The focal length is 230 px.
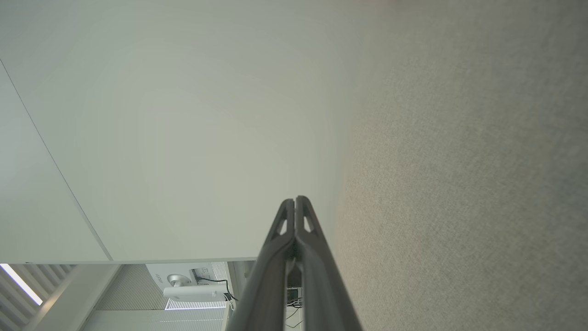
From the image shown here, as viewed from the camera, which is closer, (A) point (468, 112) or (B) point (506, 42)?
(B) point (506, 42)

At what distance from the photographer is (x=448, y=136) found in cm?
16.5

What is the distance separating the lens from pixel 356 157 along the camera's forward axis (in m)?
0.358

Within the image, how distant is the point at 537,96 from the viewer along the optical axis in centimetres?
10.7

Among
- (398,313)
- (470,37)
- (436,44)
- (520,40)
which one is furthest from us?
(398,313)

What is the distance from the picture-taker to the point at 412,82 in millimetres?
209

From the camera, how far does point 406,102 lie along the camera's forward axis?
0.714 feet

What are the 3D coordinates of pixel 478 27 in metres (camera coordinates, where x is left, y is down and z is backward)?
(-0.118, -0.100, -0.138)

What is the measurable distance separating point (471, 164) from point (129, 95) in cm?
60.6

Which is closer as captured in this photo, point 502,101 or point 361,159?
point 502,101

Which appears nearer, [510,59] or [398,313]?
[510,59]

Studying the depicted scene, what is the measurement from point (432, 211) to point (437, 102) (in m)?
0.087

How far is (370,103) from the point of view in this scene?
0.306 metres

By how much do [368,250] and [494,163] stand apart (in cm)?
20.2

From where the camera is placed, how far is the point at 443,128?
170mm

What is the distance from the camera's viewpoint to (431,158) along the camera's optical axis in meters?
0.182

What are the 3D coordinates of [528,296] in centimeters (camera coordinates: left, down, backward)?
(-12.3, 5.9, -11.1)

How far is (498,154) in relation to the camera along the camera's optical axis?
128 mm

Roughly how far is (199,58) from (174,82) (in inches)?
2.92

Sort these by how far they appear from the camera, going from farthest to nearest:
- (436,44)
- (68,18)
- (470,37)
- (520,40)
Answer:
(68,18)
(436,44)
(470,37)
(520,40)

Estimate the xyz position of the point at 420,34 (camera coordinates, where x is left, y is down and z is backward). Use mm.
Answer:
(-113, -133, -197)

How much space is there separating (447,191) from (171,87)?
1.709ft

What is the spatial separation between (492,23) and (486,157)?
0.265ft
